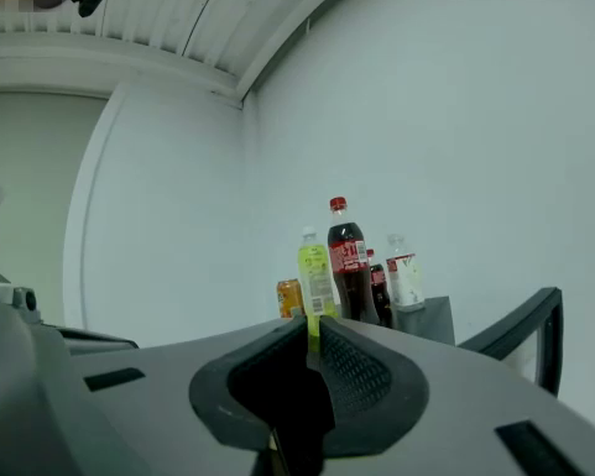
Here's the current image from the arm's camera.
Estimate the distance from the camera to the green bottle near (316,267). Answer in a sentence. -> The estimated depth of the green bottle near (316,267) from the camera is 14.3 inches.
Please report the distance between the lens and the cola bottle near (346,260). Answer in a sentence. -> The distance between the lens and the cola bottle near (346,260) is 11.2 inches.
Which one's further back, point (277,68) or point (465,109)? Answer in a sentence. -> As for point (277,68) and point (465,109), the farther away is point (277,68).
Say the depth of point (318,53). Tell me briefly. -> Point (318,53) has a depth from the camera of 32.1 inches.
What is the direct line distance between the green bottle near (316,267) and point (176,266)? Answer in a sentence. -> The segment joining the green bottle near (316,267) and point (176,266) has a length of 33.7 inches.
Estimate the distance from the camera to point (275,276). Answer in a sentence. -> Relative to the camera, point (275,276) sits at a depth of 40.9 inches.
